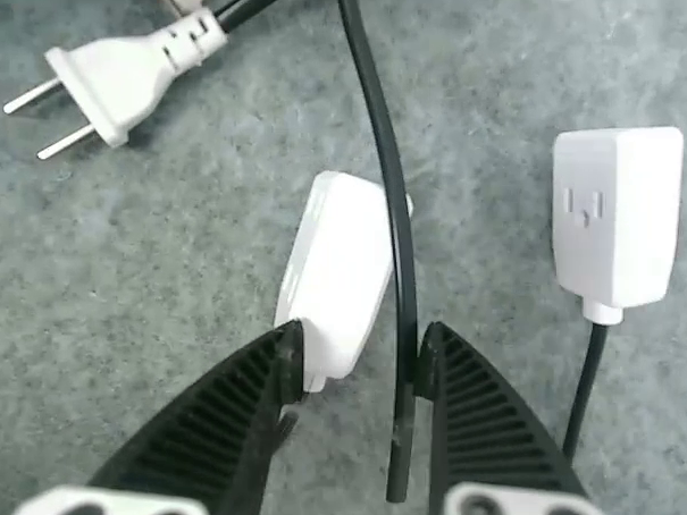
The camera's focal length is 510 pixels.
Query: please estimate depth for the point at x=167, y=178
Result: 13.5 cm from the camera.
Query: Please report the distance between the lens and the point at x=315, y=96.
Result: Its depth is about 14.0 cm.
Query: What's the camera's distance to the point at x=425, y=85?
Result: That's 14.6 cm.
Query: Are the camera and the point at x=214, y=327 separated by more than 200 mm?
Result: Nope
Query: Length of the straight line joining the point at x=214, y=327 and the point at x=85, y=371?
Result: It's about 3.5 cm.
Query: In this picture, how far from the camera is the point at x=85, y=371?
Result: It's roughly 13.8 cm from the lens.
